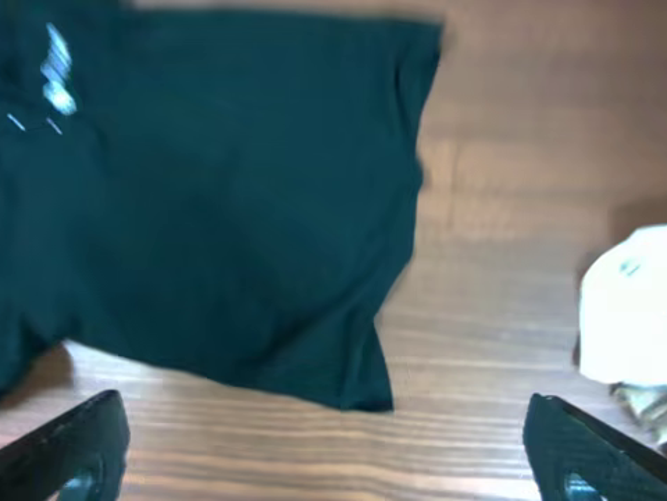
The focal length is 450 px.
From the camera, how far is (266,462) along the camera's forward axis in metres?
0.436

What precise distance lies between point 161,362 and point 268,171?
222 mm

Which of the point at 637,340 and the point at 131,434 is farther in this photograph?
the point at 131,434

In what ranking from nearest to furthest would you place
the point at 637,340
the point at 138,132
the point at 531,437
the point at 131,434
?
the point at 531,437, the point at 637,340, the point at 131,434, the point at 138,132

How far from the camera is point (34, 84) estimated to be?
1.653ft

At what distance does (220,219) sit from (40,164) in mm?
215

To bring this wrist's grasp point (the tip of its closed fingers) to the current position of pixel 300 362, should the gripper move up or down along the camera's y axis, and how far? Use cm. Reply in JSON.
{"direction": "down", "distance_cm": 7.5}

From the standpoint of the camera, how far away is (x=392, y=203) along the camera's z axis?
453mm

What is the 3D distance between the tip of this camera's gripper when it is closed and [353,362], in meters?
0.349

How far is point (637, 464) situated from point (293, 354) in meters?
0.394

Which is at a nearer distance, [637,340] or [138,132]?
[637,340]

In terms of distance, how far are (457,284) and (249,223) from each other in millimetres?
218

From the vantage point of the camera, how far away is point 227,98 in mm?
484

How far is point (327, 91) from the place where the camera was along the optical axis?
1.557 feet

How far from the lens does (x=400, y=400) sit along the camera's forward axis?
0.431 m

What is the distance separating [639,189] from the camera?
435mm

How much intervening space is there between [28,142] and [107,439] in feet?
1.737

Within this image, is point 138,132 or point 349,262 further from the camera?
point 138,132

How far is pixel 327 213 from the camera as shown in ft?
1.502

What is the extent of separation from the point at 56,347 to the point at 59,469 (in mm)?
471

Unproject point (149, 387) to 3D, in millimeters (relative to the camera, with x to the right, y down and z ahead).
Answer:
(-186, 138, 454)

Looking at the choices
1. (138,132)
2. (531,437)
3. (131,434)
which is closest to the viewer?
(531,437)

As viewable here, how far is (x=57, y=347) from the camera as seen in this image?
0.467 meters

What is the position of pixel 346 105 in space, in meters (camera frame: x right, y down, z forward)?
(0.014, -0.152, 0.471)

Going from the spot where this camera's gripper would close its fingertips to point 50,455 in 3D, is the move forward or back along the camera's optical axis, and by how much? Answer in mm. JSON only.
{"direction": "back", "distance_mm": 26}

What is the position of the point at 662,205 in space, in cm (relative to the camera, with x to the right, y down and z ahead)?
(31.9, -4.4, 43.1)

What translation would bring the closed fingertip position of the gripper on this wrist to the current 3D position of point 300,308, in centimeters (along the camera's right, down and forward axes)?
(-3.2, 2.3, 35.4)
